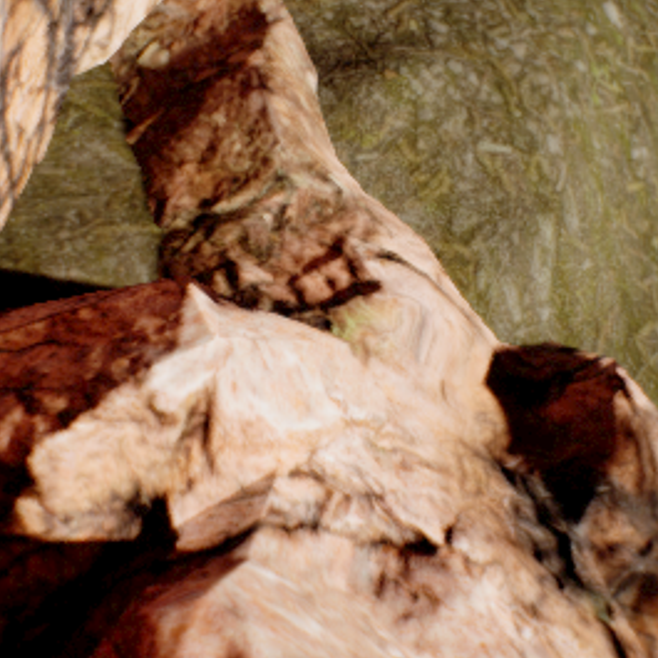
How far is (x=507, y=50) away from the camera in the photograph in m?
23.3

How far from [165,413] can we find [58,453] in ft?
4.44

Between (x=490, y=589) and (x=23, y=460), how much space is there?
276 inches

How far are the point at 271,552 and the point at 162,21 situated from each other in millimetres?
14316

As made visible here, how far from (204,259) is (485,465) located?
672 centimetres

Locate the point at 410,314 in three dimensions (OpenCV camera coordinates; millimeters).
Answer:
(1600, -346, 15237)

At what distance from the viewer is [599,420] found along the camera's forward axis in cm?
1629

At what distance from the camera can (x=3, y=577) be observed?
371 inches

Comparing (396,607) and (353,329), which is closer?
(396,607)

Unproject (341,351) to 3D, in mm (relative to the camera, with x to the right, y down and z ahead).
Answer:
(244, 327, 13937)

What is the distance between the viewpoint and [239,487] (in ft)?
36.3

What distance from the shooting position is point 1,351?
11.5 m

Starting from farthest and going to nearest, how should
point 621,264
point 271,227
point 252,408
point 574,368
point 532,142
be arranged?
point 621,264, point 532,142, point 574,368, point 271,227, point 252,408

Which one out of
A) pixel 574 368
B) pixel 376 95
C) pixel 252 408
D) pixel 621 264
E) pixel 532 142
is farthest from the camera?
pixel 621 264

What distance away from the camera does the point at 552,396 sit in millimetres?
17394

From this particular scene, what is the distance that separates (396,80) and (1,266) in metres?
11.1

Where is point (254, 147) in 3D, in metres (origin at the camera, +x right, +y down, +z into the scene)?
(-1.58, -3.97, 16.92)

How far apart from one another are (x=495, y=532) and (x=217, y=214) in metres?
8.26

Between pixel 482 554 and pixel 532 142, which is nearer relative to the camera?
pixel 482 554

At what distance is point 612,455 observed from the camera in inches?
618

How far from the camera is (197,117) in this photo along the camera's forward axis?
17282 millimetres

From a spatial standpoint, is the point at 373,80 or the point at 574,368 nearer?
the point at 574,368

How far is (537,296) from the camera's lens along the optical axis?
66.1 feet
